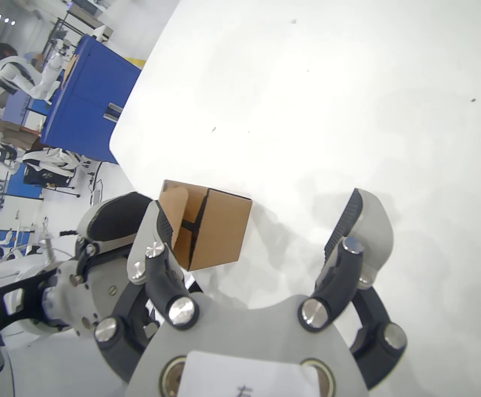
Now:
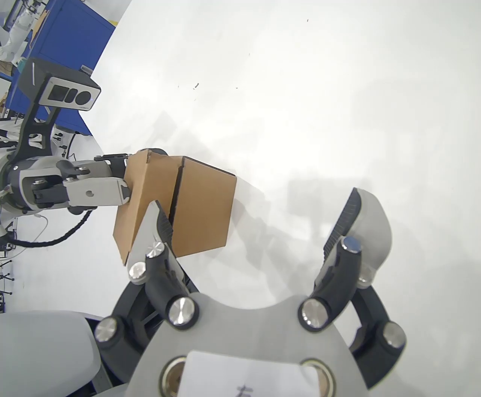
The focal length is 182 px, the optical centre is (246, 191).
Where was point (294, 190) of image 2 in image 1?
[302, 210]
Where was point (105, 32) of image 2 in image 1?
[131, 74]
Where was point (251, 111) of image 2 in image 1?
[261, 142]
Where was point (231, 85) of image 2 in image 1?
[243, 121]
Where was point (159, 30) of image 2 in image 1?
[179, 75]
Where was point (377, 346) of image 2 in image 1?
on the gripper
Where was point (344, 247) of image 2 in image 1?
on the gripper
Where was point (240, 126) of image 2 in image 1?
[252, 156]
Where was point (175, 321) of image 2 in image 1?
on the gripper
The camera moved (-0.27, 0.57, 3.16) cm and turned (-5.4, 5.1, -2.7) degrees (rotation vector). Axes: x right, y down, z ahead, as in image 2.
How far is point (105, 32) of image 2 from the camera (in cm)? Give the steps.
In image 1: (131, 74)
Lens distortion: too large to triangulate
Depth ≈ 85.9 cm
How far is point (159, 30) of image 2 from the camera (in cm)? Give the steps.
In image 1: (179, 75)
Lens distortion: too large to triangulate
Depth ≈ 35.5 cm
